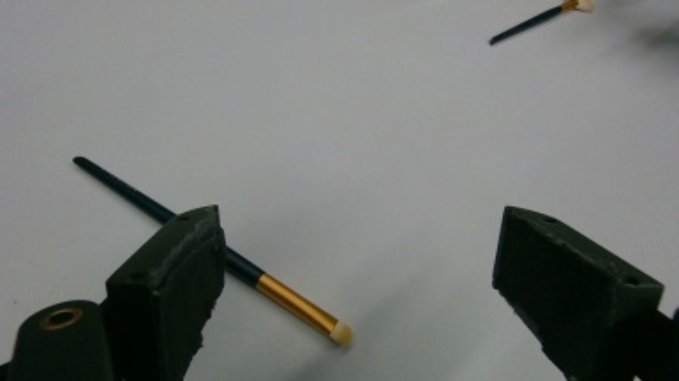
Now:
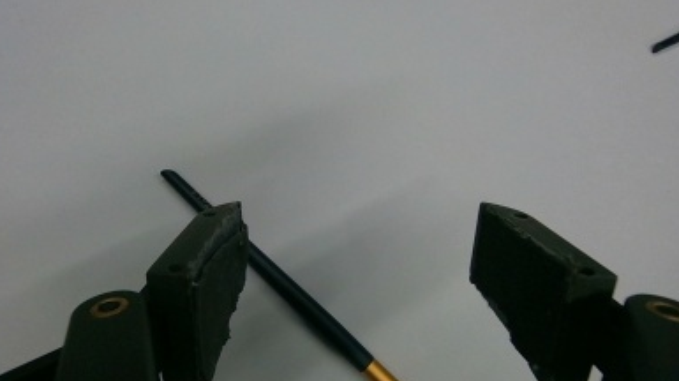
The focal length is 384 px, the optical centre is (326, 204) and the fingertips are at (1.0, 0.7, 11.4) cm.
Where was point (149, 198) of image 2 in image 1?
[62, 181]
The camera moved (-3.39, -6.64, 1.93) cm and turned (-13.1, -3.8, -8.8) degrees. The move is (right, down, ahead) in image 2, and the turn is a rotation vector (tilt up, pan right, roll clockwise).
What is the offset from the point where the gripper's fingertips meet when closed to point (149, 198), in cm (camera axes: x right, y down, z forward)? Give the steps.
In image 1: (62, 181)
Lens distortion: small
Without the rotation = (62, 181) rotated by (13.1, 3.8, 8.8) degrees = (99, 54)
Disparity in y = 54 - 198 = -144 px
Pixels from centre = 54 - 204 = -150 px
Depth = (focal length × move down - pixels from centre × move ahead) / disparity = (384 × (-6.64) - (-150) × 1.93) / (-144) = (-2549.76 - (-289.5)) / (-144) = -2260.26 / (-144) = 15.7 cm
Right of the camera = (x - centre x) × depth / focal length = (149 - 326) × 15.7 / 384 = -7.2 cm
Down from the camera = (y - centre y) × depth / focal length = (198 - 204) × 15.7 / 384 = -0.2 cm
From the fingertips = (right, down, depth) - fingertips = (-7.2, -0.2, 15.7) - (1.0, 0.7, 11.4) = (-8.2, -0.9, 4.3) cm
If I closed now, would that point be between the fingertips? no
